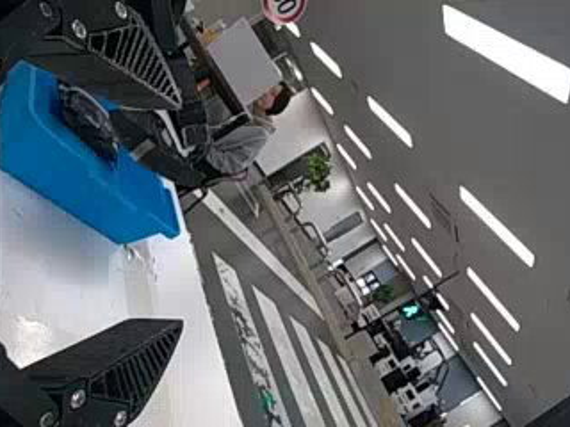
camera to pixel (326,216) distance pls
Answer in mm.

8144 millimeters

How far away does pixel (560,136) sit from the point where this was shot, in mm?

2534 millimeters

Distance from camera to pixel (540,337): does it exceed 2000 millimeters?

Yes

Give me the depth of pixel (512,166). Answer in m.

3.323 meters

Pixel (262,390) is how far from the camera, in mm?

2735 millimeters

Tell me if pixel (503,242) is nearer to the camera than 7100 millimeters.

Yes

